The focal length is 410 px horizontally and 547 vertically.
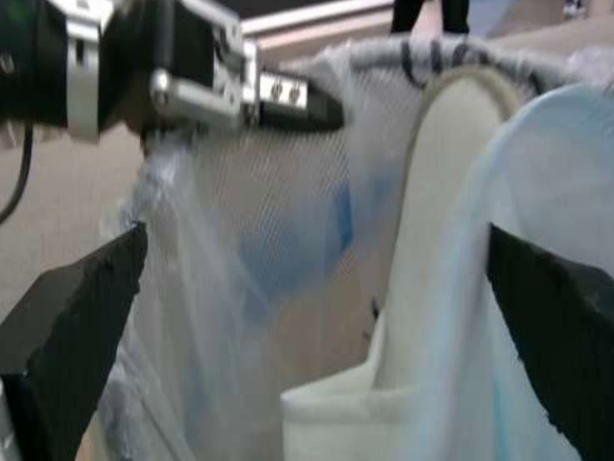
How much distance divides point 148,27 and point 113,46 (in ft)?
0.07

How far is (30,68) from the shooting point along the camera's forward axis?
0.16 m

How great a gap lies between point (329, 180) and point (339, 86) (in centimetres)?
3.9

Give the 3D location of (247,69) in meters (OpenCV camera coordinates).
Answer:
(-0.030, -0.058, 0.195)

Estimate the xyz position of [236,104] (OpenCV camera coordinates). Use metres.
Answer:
(-0.034, -0.044, 0.188)

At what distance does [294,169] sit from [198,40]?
0.07 meters

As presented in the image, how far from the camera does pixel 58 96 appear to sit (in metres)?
0.17

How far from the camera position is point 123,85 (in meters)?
0.18

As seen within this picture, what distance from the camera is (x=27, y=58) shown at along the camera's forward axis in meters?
0.16

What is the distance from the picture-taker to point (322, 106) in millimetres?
215

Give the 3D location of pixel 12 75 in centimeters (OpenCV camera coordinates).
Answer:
(-12.6, -5.0, 16.3)

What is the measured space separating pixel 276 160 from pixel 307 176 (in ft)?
0.06

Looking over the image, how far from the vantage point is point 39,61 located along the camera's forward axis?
0.536 feet

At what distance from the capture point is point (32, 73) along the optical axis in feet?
0.54

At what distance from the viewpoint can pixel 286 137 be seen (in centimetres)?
21.7

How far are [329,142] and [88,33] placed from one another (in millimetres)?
124

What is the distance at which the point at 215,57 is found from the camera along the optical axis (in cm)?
18.5

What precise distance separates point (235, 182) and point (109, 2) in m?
0.09
